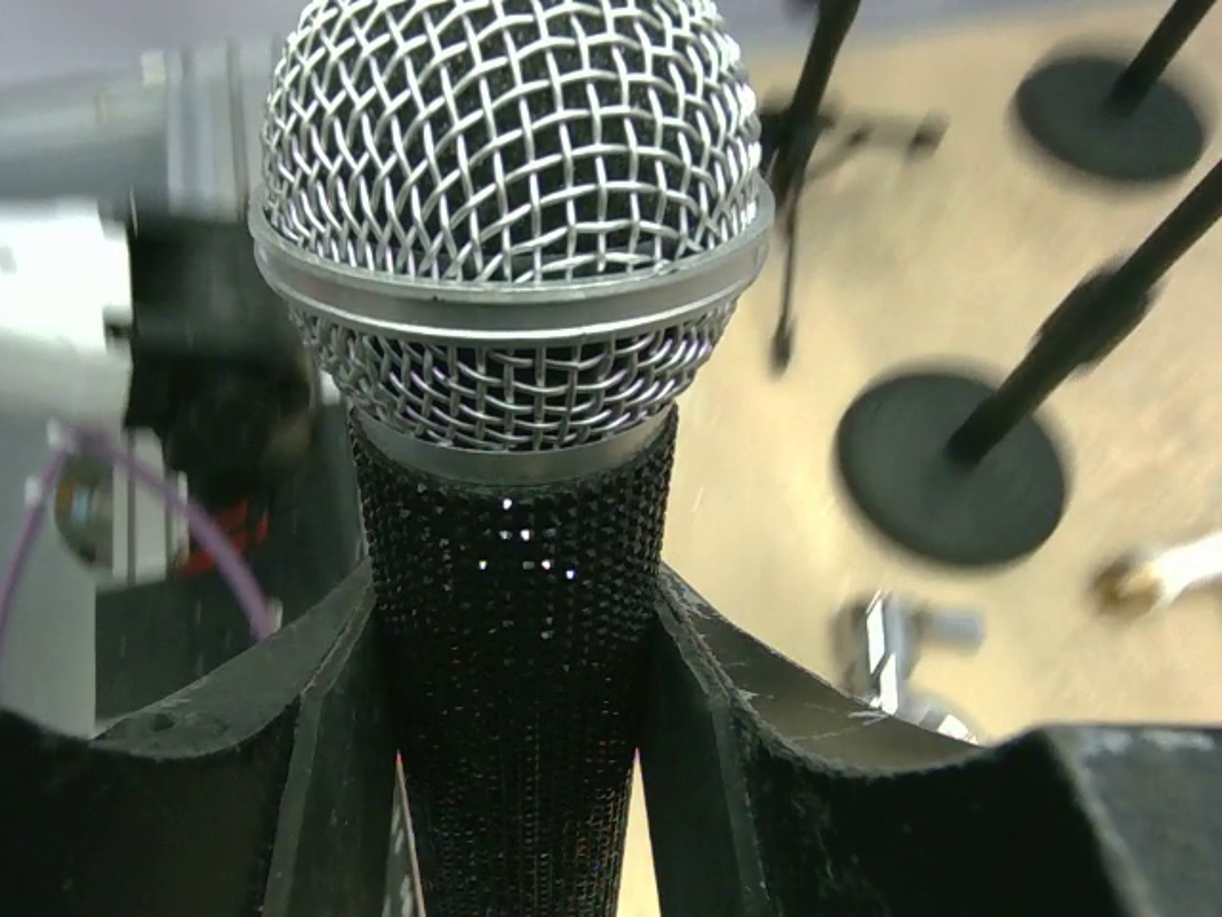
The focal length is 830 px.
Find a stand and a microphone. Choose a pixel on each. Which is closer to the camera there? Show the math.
Stand: pixel (1116, 123), depth ≈ 48.5 cm
Microphone: pixel (508, 214), depth ≈ 6.4 cm
Comparison: 6.4 < 48.5
Closer to the camera: microphone
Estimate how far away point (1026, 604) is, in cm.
38.3
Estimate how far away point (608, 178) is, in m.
0.065
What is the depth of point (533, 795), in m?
0.113
